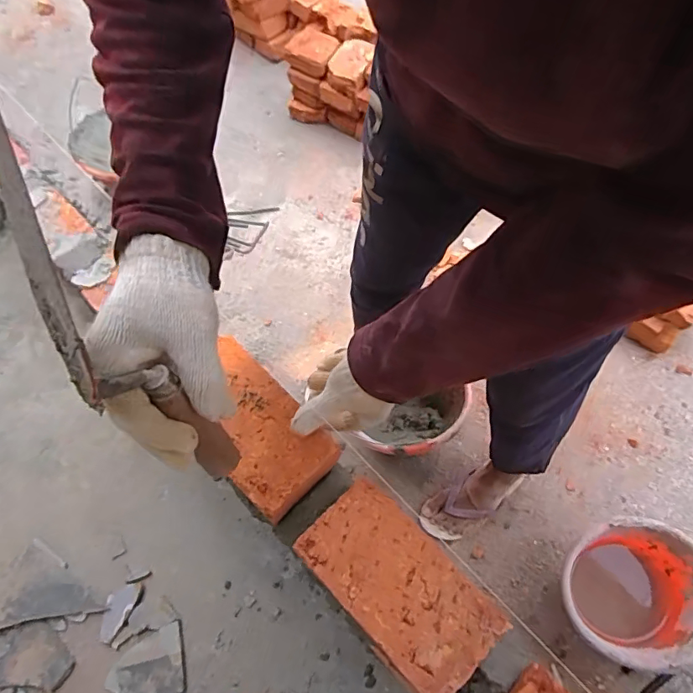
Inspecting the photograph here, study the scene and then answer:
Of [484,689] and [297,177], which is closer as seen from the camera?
[484,689]

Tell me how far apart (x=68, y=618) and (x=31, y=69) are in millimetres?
1690

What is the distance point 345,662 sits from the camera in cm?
88.2

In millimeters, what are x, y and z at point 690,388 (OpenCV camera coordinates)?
(817, 99, 1132)

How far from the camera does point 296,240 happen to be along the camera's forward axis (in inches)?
52.88

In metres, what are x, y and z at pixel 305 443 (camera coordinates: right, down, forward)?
(-0.042, 0.101, 0.506)

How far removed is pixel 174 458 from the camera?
328 mm

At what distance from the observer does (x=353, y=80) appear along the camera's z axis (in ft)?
4.491

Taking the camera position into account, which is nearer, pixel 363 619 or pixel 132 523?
pixel 363 619

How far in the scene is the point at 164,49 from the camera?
0.324m

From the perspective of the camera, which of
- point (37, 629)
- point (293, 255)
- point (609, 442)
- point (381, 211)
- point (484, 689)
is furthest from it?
point (293, 255)

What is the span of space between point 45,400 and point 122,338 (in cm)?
100.3

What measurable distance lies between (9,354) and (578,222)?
131.7cm

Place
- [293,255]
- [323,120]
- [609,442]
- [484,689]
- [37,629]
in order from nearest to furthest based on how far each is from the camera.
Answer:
[484,689]
[37,629]
[609,442]
[293,255]
[323,120]

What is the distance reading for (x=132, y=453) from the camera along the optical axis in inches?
42.00

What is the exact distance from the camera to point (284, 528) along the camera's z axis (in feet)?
1.657

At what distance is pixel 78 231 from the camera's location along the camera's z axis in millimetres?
1016

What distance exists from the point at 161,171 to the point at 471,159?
246mm

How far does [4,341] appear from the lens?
1.217 meters

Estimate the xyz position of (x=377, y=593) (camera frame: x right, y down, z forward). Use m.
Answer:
(0.029, 0.230, 0.442)

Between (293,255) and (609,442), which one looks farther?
(293,255)

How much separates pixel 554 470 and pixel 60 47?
201.9 cm

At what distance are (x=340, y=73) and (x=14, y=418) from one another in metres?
1.184
